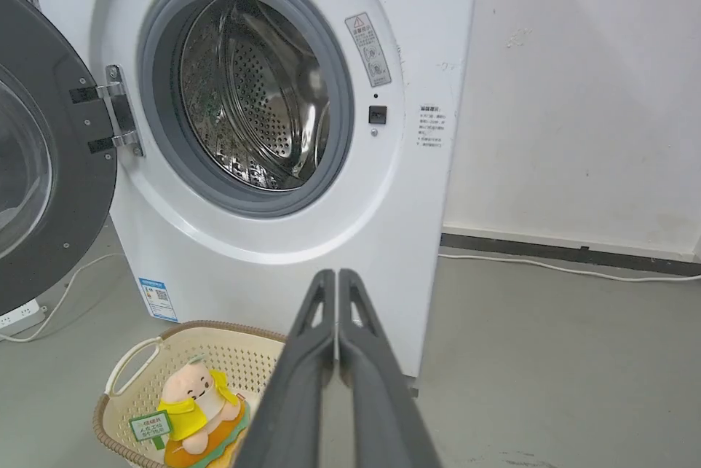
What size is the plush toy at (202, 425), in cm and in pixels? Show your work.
True size ≈ 13.1 cm
Endpoints: (162, 390), (227, 447)
Size in the image = √((227 - 162)² + (447 - 390)²) = 86 px
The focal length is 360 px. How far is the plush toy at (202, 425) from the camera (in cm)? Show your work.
Depth = focal length × true size / size in the image = 360 × 13.1 / 86 = 54.8 cm
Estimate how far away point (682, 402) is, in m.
0.616
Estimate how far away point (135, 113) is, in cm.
56.7
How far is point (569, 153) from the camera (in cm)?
86.1
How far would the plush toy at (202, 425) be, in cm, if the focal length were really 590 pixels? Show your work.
Depth = focal length × true size / size in the image = 590 × 13.1 / 86 = 89.9 cm
